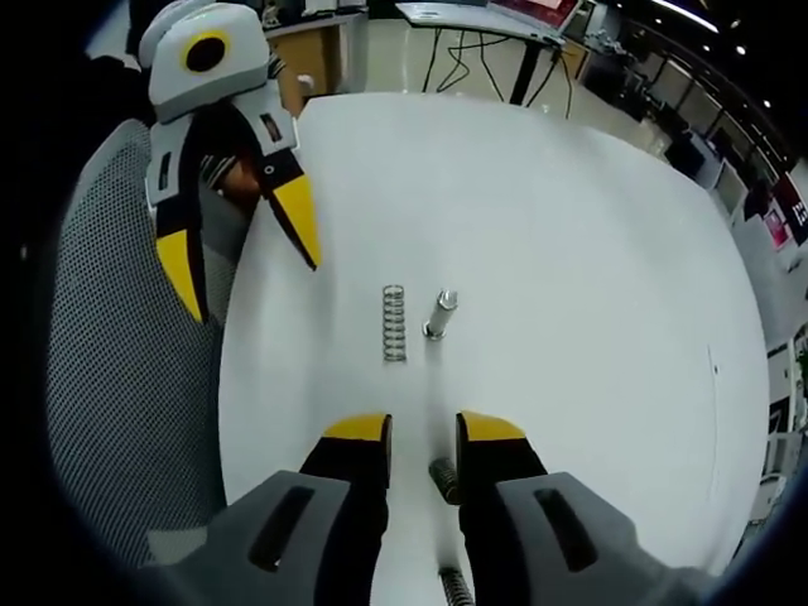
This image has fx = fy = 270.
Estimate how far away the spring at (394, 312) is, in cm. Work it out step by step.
Actual span: about 5.6 cm
Endpoints: (394, 285), (394, 361)
Apparent span = 361 - 285 = 76 px
Distance = focal length * actual span / apparent span = 270 * 5.6 / 76 = 19.9 cm
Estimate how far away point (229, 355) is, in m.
0.169
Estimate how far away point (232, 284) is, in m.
0.207
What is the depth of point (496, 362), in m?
0.180
